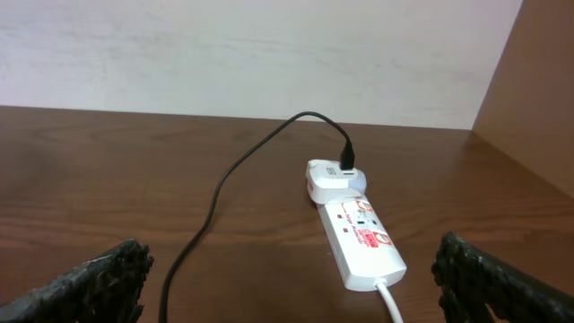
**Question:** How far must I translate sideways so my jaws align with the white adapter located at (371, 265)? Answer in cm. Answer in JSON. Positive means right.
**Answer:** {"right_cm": 8.4}

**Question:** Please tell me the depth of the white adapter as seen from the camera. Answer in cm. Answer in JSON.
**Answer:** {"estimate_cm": 28.0}

